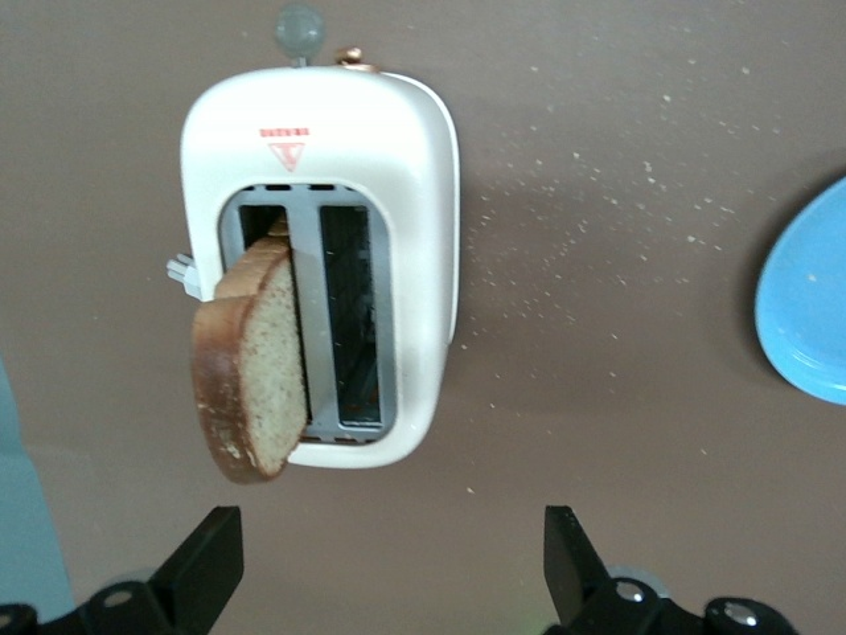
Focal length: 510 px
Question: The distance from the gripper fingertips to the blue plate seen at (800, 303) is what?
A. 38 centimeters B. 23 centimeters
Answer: A

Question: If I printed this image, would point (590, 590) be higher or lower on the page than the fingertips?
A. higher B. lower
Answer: B

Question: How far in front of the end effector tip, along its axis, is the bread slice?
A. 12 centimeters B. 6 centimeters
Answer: B

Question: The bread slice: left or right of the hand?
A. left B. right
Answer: A

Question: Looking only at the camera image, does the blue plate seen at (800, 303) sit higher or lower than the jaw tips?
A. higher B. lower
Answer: A

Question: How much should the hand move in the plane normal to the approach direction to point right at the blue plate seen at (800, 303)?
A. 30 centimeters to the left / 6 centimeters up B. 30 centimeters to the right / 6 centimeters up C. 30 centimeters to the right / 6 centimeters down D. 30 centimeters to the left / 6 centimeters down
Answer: B

